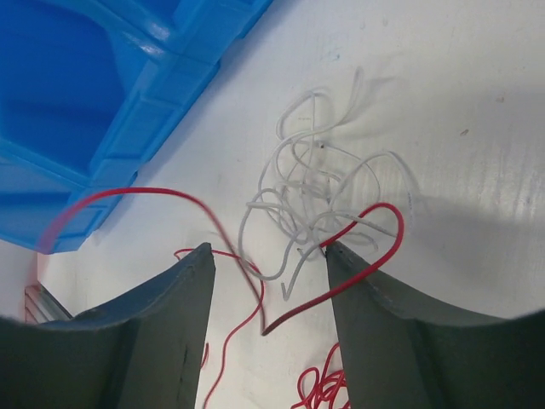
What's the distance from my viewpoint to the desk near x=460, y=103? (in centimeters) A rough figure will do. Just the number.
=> 14
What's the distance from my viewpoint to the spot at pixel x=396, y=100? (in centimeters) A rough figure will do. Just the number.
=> 16
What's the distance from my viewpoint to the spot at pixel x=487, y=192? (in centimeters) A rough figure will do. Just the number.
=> 13
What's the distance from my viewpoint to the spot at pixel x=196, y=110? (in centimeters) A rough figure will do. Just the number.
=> 26
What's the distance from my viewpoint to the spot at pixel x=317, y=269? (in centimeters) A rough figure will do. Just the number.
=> 19
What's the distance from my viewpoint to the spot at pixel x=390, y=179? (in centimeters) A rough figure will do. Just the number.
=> 16
